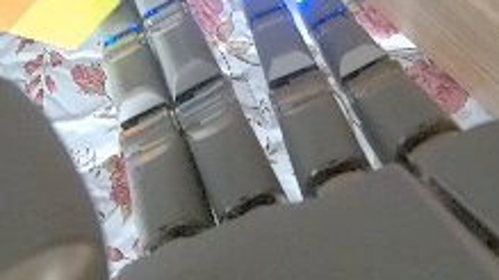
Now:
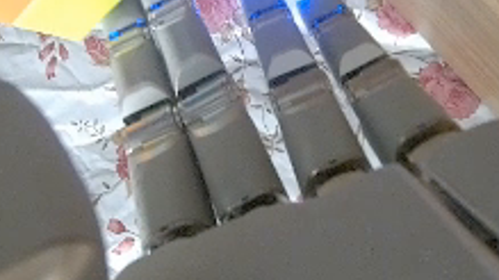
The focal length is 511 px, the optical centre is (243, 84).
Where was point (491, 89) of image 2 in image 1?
[476, 82]
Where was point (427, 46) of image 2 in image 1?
[411, 45]
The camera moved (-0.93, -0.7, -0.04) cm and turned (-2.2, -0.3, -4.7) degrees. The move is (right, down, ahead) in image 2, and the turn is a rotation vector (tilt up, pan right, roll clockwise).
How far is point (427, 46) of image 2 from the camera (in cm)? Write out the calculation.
In image 1: (411, 45)
Lens distortion: small
Corrected for the turn = (411, 45) rotated by (2.2, 0.3, 4.7) degrees = (418, 39)
Parallax in x = 418 - 427 = -9 px, too small to triangulate
Depth ≈ 50.0 cm
